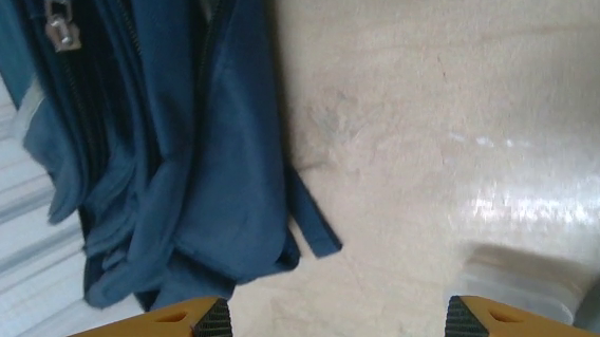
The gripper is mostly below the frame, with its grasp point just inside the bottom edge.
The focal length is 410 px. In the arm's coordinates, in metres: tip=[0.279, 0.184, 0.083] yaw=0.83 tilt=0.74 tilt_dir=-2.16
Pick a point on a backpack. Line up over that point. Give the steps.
Backpack: pixel (137, 70)
Going straight down, the gripper lands at: (482, 190)
Offset right in the picture: about -0.118 m
Offset up in the picture: about 0.029 m
Picture right, in the arm's axes = (cos(yaw), sin(yaw)) = (cos(0.83), sin(0.83)) = (0.675, 0.738)
Picture up, in the arm's axes = (-sin(yaw), cos(yaw)) = (-0.738, 0.675)
Move = offset right * picture right + offset up * picture up = -0.118 * (0.675, 0.738) + 0.029 * (-0.738, 0.675) = (-0.101, -0.068) m
Target = tip + move = (0.279, 0.184) + (-0.101, -0.068) = (0.178, 0.116) m
Length of the move = sqrt((-0.101)^2 + (-0.068)^2) = 0.122 m
Lined up to begin with (within 0.02 m)? 0.122 >= 0.02, so no
